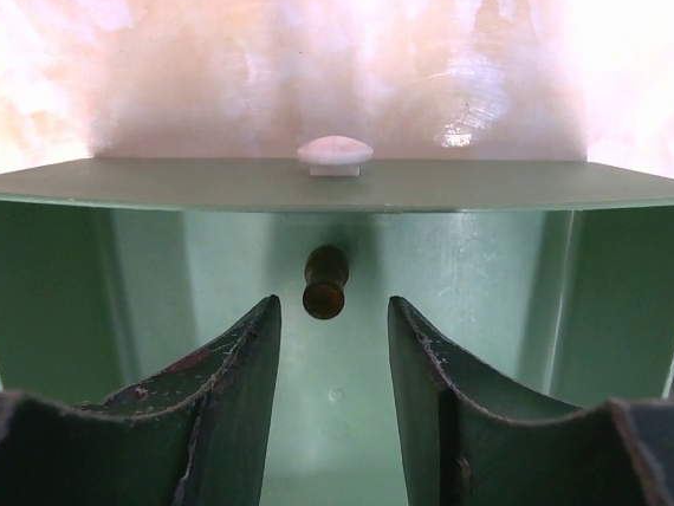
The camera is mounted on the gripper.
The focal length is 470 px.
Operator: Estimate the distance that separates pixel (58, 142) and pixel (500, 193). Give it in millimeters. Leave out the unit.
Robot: 150
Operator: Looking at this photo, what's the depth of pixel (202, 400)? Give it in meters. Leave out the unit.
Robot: 0.072
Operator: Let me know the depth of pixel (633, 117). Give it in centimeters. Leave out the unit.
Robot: 15.8
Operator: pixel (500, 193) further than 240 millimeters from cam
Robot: No.
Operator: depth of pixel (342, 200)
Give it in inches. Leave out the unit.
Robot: 4.1
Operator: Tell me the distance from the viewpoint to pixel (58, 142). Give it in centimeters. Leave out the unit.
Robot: 16.4
